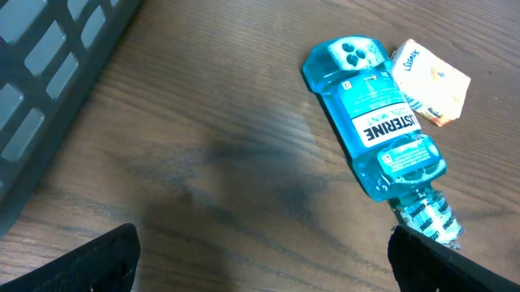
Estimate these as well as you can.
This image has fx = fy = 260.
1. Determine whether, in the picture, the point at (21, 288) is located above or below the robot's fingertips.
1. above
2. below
2
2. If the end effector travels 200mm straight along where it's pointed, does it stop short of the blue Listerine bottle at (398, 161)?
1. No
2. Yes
1
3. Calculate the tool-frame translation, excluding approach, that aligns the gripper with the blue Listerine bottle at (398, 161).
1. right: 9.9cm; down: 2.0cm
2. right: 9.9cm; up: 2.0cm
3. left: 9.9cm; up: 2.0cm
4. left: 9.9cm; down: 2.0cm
1
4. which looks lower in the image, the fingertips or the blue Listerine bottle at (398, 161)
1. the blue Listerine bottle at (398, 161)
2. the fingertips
2
